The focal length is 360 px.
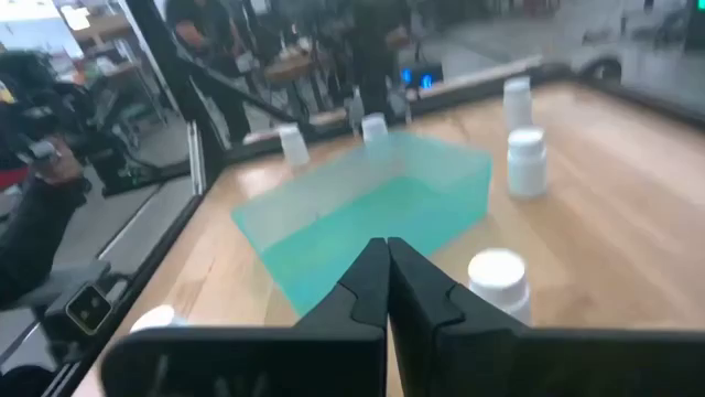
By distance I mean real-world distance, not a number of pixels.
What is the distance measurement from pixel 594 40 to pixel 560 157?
4.043 meters

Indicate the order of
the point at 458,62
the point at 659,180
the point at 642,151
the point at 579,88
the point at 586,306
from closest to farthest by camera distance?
the point at 586,306, the point at 659,180, the point at 642,151, the point at 579,88, the point at 458,62

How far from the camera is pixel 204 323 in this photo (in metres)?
0.371

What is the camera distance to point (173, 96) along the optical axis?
68.9cm

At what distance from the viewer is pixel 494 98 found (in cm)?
70.7

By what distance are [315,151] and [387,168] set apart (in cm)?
23.3

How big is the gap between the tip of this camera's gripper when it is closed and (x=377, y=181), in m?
0.418

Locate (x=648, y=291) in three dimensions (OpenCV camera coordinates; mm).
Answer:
(226, 70, 271)

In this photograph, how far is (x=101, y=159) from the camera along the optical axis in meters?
0.759

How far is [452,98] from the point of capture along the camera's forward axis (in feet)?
2.367

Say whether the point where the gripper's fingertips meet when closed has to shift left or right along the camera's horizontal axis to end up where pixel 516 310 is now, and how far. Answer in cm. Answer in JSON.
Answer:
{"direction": "right", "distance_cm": 9.7}

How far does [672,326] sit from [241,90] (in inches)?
27.28

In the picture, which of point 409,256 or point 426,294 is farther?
point 409,256

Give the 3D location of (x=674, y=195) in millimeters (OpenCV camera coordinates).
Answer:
(320, -4, 353)

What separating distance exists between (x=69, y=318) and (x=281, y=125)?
1.589 ft

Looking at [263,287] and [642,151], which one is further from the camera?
[642,151]

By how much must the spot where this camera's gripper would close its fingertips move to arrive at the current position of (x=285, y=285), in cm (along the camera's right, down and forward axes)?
(-6.6, 5.4, 19.6)

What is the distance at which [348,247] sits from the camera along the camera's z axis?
0.417 meters

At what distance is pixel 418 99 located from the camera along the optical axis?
75.7 centimetres

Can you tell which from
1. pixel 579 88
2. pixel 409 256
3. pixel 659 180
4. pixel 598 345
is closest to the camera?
pixel 598 345

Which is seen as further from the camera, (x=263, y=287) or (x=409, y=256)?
(x=263, y=287)

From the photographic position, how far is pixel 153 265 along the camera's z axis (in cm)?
49.7

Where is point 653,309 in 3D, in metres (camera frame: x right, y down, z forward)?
(0.218, 0.079, 0.258)

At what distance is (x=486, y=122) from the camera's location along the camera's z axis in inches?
24.42

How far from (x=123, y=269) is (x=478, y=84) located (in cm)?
71.7

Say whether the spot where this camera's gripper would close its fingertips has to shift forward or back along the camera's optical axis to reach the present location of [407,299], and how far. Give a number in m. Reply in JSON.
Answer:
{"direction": "back", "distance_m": 0.031}

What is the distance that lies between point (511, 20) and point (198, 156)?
4475mm
